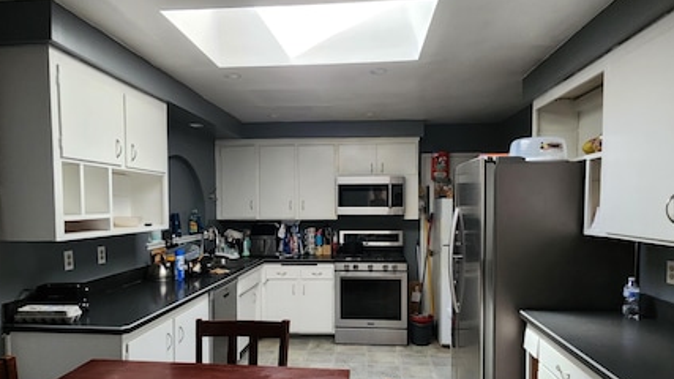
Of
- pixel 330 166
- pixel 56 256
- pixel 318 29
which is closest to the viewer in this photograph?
pixel 56 256

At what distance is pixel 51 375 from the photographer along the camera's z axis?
2008 mm

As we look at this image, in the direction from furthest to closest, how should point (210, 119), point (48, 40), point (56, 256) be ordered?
point (210, 119)
point (56, 256)
point (48, 40)

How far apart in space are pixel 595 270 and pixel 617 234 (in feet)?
1.48

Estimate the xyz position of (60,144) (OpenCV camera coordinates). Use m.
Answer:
(-1.33, -0.21, 2.06)

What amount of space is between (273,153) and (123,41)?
244 cm

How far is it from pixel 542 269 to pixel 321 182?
2803 millimetres

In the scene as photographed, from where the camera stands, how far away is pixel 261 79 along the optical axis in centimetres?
317

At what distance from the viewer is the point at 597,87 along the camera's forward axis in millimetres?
2566

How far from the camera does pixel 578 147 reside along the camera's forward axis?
2845 millimetres

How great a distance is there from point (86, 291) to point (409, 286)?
339cm

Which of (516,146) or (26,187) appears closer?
(26,187)

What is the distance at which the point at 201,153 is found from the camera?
14.7 ft

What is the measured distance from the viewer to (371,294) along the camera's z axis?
441 centimetres

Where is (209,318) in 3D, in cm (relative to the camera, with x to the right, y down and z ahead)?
(-92, 93, 300)

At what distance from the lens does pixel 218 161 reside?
15.9 ft

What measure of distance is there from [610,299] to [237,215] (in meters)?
3.64

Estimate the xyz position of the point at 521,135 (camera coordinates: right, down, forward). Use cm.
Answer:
(181, -52, 430)

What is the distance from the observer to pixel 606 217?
79.6 inches

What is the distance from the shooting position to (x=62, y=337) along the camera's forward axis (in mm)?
2003

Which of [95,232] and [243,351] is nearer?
[95,232]

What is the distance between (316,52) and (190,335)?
6.57ft

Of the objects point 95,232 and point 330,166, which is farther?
point 330,166
